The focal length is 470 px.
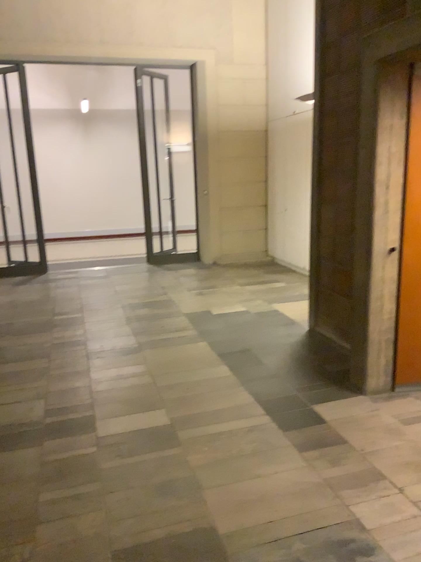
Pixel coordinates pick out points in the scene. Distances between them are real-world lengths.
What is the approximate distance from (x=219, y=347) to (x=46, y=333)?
5.55 feet

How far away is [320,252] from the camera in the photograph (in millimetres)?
4121

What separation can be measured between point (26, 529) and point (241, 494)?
38.1 inches

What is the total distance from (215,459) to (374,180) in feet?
6.19

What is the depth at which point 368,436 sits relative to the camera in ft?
8.68

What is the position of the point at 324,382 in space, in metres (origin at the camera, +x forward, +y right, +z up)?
(3.36, 0.83, -0.77)

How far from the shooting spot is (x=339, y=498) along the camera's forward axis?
215 centimetres

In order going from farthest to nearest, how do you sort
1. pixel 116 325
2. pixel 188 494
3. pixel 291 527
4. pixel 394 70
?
pixel 116 325
pixel 394 70
pixel 188 494
pixel 291 527

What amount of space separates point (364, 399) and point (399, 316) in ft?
1.99

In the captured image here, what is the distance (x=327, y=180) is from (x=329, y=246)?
0.56 meters

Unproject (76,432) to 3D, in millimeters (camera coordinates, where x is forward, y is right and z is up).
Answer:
(2775, -791, -938)

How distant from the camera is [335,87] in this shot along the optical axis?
3.68m

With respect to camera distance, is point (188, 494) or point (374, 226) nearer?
point (188, 494)

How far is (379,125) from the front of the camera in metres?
2.81

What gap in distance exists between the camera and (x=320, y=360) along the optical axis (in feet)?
12.2

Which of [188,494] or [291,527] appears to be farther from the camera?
[188,494]

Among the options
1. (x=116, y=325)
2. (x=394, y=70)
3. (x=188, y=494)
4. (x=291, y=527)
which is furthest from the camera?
(x=116, y=325)

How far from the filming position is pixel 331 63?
370 cm

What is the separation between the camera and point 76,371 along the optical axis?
364 centimetres

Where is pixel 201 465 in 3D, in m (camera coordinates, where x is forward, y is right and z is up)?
(2.43, -0.04, -0.99)

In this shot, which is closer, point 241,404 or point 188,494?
point 188,494

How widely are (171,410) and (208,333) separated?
4.67 ft

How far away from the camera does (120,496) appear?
87.1 inches
